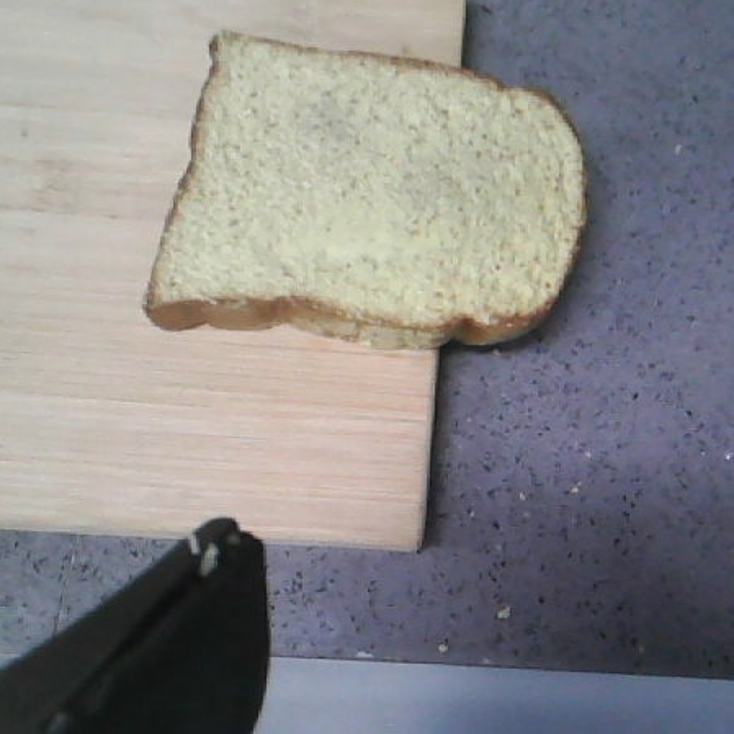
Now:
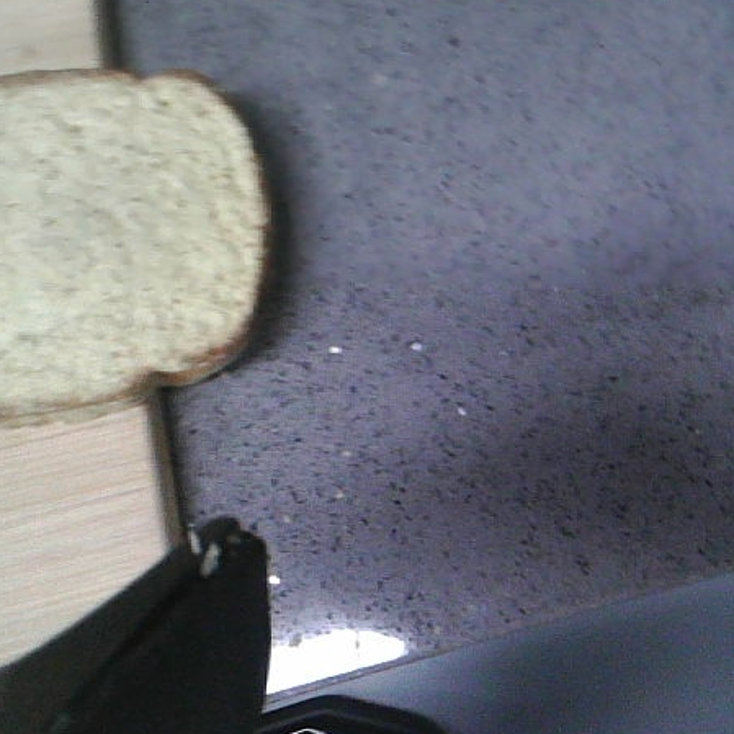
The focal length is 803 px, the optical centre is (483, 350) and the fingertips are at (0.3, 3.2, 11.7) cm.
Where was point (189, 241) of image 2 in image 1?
[518, 223]
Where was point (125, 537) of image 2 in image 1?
[390, 457]
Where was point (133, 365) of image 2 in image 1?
[451, 308]
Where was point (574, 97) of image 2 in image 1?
out of view
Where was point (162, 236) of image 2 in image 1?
[497, 212]
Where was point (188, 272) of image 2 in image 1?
[512, 247]
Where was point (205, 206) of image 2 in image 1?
[536, 199]
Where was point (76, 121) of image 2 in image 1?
[446, 106]
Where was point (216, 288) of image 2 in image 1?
[531, 266]
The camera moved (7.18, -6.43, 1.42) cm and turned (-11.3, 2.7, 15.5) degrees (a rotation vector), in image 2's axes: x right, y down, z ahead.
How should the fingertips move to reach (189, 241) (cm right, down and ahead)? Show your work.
In image 1: (518, 223)
Lens distortion: small
Corrected for the turn = (518, 223) rotated by (11.3, -2.7, -15.5) degrees = (422, 55)
Disparity in x = 422 - 189 = 233 px
Pixels from centre = 422 - 483 = -61 px
Depth = (focal length * move right - pixels from centre * move ahead) / disparity = (803 * 7.18 - (-61) * 1.42) / 233 = (5765.54 - (-86.62)) / 233 = 5852.16 / 233 = 25.1 cm
Right of the camera = (x - centre x) * depth / focal length = (189 - 483) * 25.1 / 803 = -9.2 cm
Down from the camera = (y - centre y) * depth / focal length = (241 - 350) * 25.1 / 803 = -3.4 cm
Offset = (right, down, depth) - fingertips = (-9.2, -3.4, 25.1) - (0.3, 3.2, 11.7) = (-9.5, -6.6, 13.4) cm
Would the fingertips close on that exact spot? no
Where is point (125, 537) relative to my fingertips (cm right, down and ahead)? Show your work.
In image 1: (390, 457)
Lens distortion: small
Corrected for the turn = (390, 457) rotated by (11.3, -2.7, -15.5) degrees = (364, 326)
Disparity in x = 364 - 125 = 239 px
Pixels from centre = 364 - 483 = -119 px
Depth = (focal length * move right - pixels from centre * move ahead) / disparity = (803 * 7.18 - (-119) * 1.42) / 239 = (5765.54 - (-168.98)) / 239 = 5934.52 / 239 = 24.8 cm
Right of the camera = (x - centre x) * depth / focal length = (125 - 483) * 24.8 / 803 = -11.1 cm
Down from the camera = (y - centre y) * depth / focal length = (537 - 350) * 24.8 / 803 = 5.8 cm
Offset = (right, down, depth) - fingertips = (-11.1, 5.8, 24.8) - (0.3, 3.2, 11.7) = (-11.4, 2.6, 13.1) cm
Would the fingertips close on that exact spot? no
